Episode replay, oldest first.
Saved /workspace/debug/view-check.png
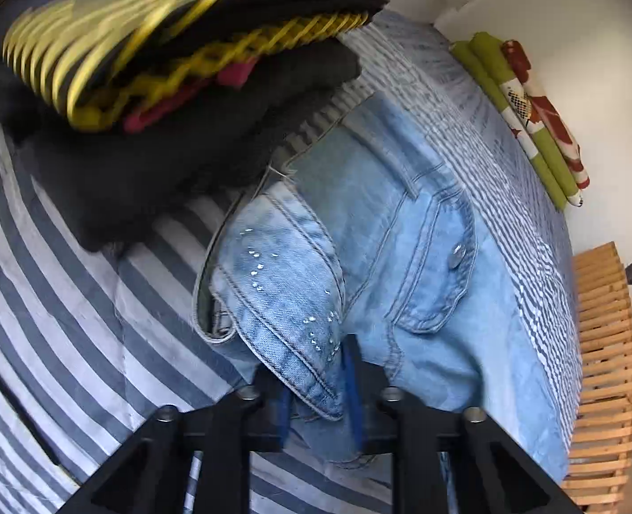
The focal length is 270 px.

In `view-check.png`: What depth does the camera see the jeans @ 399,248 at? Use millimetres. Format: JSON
{"result_mm": 191}
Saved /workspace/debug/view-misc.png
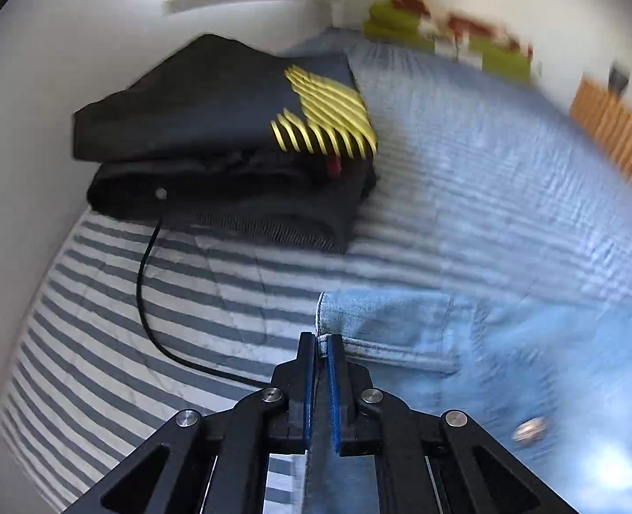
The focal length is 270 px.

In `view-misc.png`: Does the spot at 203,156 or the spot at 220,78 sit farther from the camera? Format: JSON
{"result": "spot at 220,78"}
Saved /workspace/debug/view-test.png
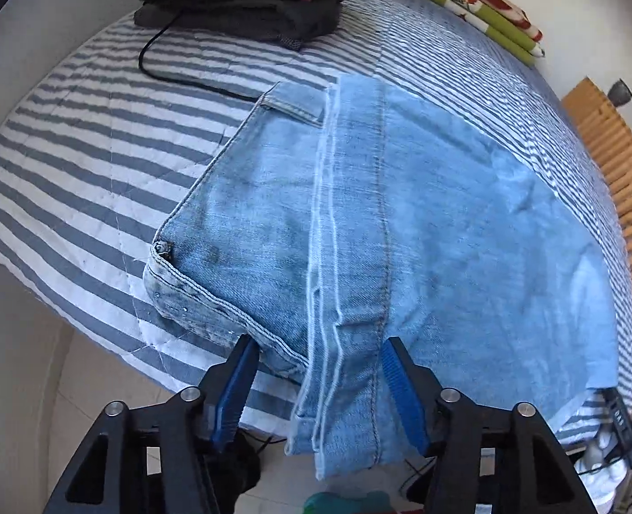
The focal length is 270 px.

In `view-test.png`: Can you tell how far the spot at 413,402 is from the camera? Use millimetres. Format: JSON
{"result_mm": 76}
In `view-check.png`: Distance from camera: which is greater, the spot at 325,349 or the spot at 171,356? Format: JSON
{"result": "spot at 171,356"}
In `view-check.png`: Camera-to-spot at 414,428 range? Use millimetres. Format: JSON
{"result_mm": 56}
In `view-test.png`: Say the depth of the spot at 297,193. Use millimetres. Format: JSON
{"result_mm": 149}
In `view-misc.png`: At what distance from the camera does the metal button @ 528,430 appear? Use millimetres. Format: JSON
{"result_mm": 116}
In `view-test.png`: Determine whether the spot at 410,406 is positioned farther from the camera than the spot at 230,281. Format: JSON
{"result": false}
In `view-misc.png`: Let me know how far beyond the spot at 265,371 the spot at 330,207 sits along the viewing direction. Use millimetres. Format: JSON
{"result_mm": 31}
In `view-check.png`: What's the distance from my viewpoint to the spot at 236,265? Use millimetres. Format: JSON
{"result_mm": 92}
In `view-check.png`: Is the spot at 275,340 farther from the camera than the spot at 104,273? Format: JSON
{"result": false}
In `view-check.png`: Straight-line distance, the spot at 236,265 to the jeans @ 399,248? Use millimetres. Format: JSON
{"result_mm": 132}
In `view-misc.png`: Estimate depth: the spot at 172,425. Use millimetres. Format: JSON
{"result_mm": 53}
